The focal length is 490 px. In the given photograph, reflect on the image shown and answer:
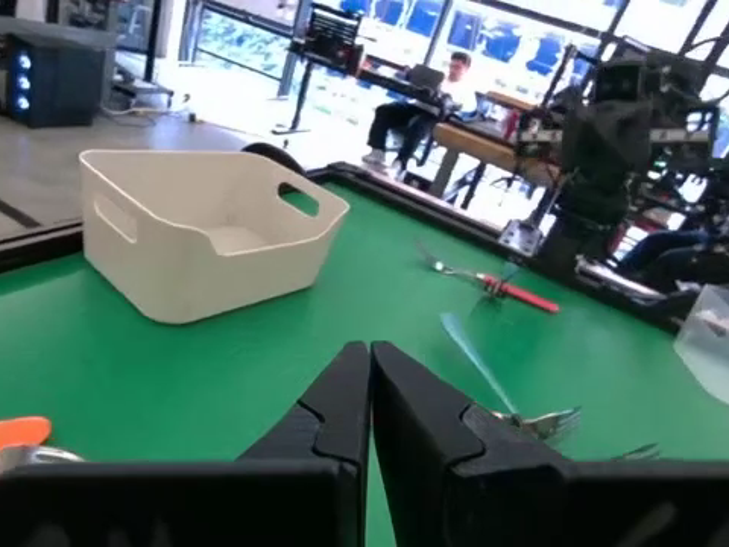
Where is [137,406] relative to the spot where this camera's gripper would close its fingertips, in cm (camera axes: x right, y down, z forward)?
(-13.1, 5.6, 15.9)

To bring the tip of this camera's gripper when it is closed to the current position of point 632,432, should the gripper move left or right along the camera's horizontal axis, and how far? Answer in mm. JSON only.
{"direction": "right", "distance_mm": 221}

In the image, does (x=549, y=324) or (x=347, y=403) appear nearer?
(x=347, y=403)

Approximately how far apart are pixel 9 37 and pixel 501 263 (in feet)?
10.76

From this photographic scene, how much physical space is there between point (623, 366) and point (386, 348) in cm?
51.2

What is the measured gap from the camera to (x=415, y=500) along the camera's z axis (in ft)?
0.24

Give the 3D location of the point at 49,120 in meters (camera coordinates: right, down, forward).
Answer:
(-1.974, -0.957, 2.912)

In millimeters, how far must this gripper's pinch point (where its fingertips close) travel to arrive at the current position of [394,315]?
359

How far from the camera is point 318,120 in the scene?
4.30 m

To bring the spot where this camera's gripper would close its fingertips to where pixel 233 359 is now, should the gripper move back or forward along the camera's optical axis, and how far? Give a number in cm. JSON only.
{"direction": "forward", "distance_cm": 22.4}

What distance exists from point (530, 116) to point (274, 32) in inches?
163.43

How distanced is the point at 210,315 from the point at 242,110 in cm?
433.6

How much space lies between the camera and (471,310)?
1.744 ft

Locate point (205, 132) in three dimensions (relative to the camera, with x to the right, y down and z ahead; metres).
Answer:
(-1.267, -1.116, 3.822)

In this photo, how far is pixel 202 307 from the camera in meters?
0.35

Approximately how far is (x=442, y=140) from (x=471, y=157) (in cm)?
17.5

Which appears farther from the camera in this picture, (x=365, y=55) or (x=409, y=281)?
(x=365, y=55)

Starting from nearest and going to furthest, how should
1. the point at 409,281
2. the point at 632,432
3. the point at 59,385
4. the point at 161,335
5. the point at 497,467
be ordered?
1. the point at 497,467
2. the point at 59,385
3. the point at 161,335
4. the point at 632,432
5. the point at 409,281

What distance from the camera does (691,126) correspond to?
503 mm

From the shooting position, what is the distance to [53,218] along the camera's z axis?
202.5cm

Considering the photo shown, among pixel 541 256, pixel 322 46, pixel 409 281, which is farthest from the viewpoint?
pixel 322 46

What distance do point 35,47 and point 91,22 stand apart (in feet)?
2.77

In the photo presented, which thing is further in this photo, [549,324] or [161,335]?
[549,324]

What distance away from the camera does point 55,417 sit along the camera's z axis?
244mm

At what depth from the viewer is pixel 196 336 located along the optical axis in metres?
0.34

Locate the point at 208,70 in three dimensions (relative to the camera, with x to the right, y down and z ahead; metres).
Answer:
(-1.460, -1.894, 4.490)

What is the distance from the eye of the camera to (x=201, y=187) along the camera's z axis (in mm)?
485
